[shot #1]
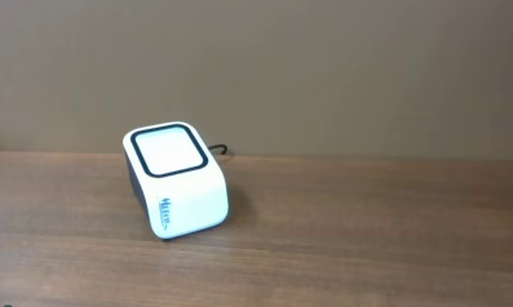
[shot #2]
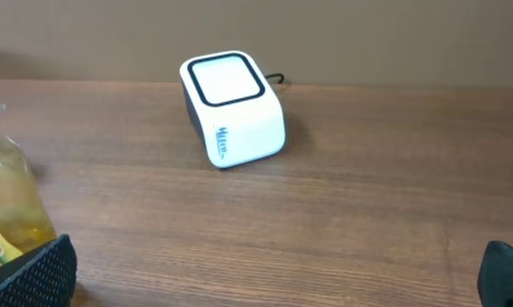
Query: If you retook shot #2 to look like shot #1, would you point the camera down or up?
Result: up
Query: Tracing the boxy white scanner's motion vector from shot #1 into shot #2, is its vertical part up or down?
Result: up
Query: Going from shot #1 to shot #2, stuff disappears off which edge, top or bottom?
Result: top
